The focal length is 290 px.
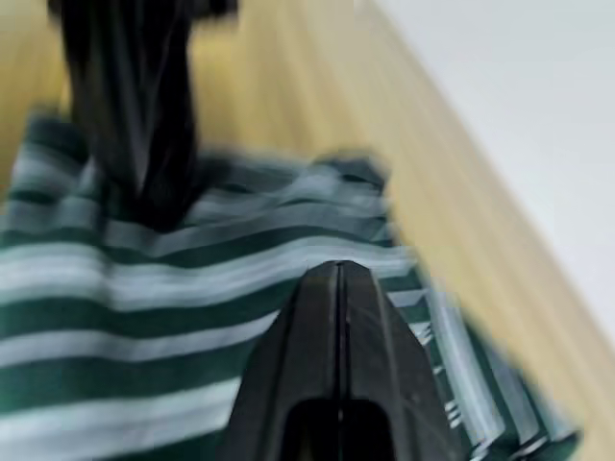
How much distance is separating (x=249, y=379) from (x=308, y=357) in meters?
0.012

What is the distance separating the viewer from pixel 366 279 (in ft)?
0.252

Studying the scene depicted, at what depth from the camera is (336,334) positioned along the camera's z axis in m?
0.063

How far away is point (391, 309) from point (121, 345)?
12.4cm

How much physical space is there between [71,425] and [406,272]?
0.218 meters

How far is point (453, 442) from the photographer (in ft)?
0.165

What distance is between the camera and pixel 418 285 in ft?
0.784

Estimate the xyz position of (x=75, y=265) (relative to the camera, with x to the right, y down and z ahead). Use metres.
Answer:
(-0.106, 0.009, 0.130)

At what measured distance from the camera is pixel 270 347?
0.198ft

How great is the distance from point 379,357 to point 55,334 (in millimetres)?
133

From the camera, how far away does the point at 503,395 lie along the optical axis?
221mm

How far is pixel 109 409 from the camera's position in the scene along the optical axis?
120mm

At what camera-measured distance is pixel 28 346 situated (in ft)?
0.367

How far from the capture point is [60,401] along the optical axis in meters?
0.112

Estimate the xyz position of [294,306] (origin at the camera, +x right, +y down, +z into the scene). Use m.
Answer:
(-0.004, 0.014, 0.067)

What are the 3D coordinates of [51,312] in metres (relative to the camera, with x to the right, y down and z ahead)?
(-0.108, 0.027, 0.120)
